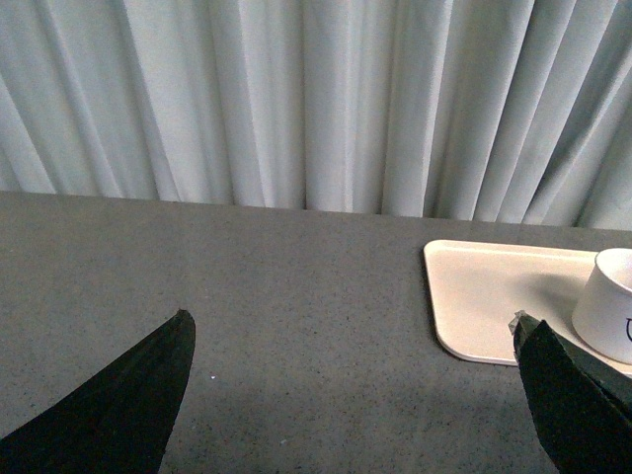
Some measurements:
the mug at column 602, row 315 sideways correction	right by 27 centimetres
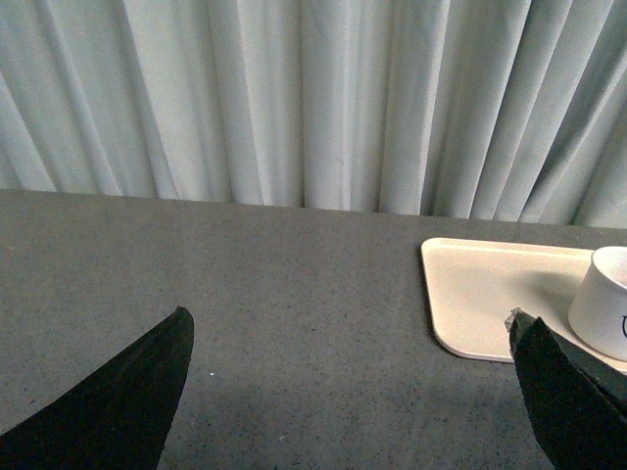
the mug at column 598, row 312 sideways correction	right by 27 centimetres
